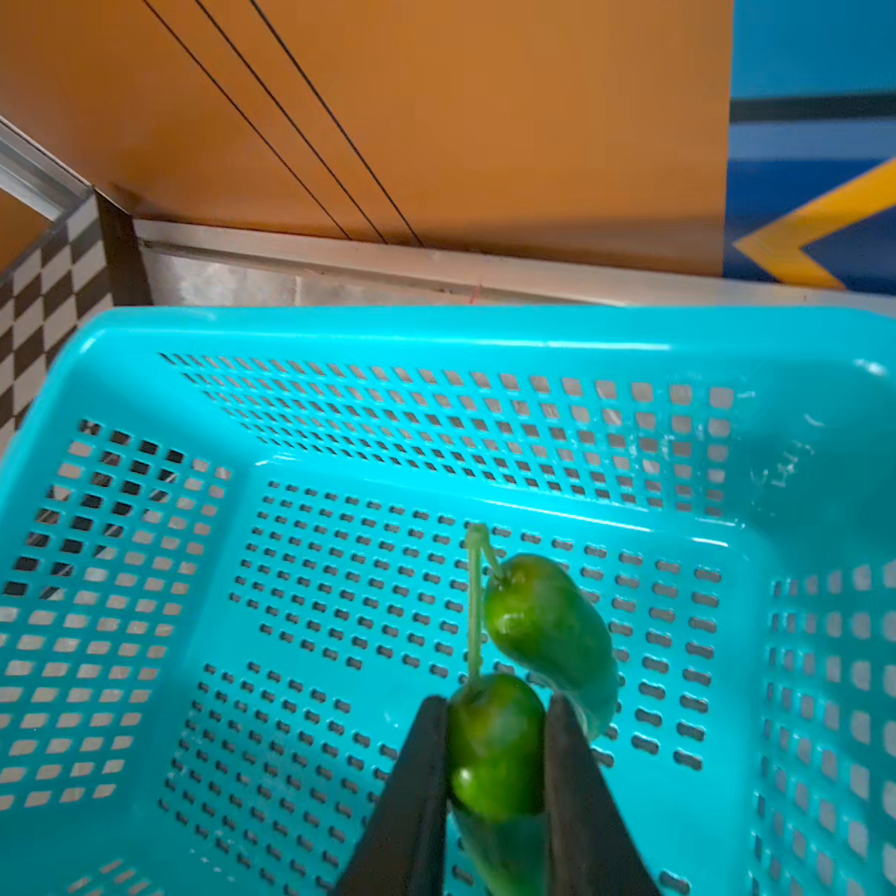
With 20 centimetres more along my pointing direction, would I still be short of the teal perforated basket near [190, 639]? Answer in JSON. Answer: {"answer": false}
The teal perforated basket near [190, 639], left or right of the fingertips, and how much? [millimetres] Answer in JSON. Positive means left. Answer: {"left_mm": 175}
